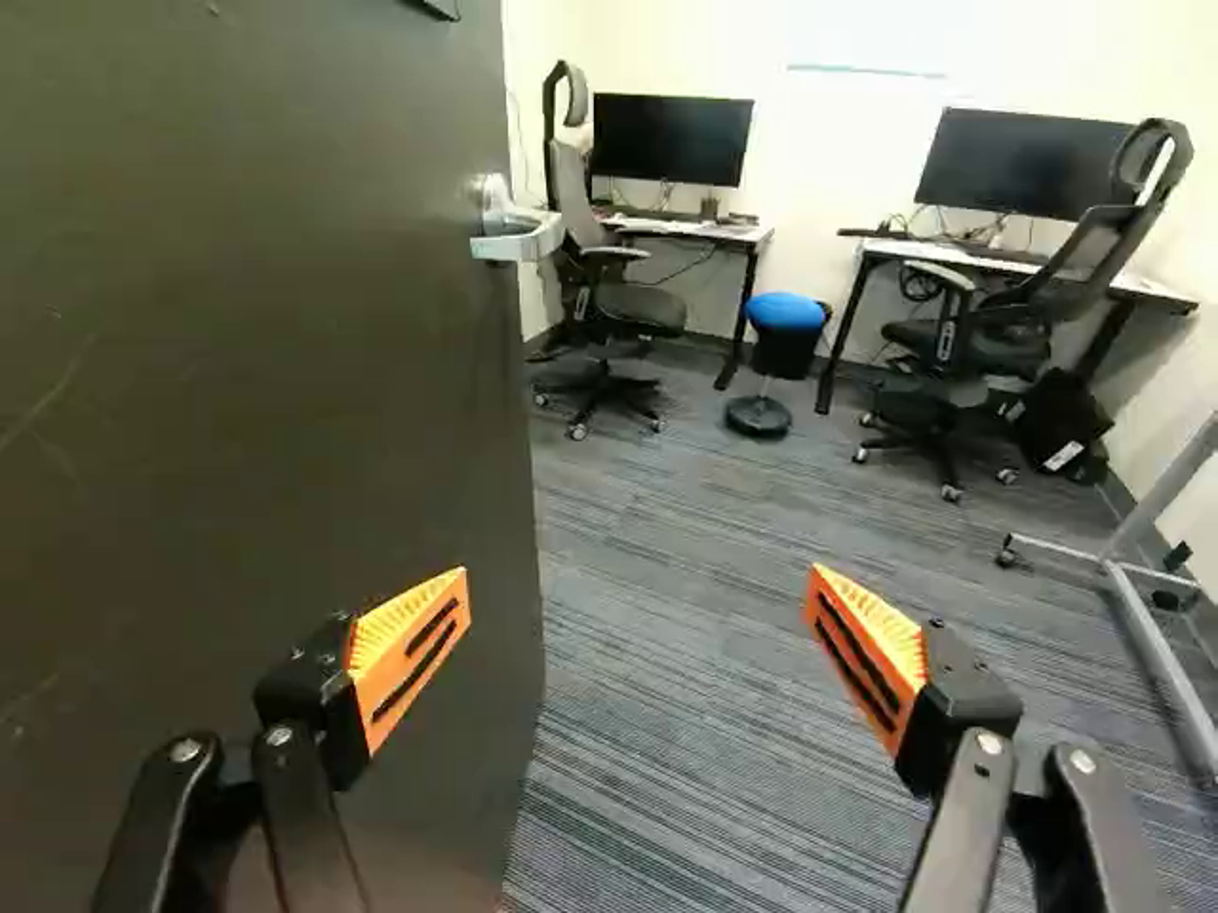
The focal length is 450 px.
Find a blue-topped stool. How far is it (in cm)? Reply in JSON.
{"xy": [788, 322], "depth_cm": 174.8}
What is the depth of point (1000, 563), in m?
1.51
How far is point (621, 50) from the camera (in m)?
2.29
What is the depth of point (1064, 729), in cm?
106.4
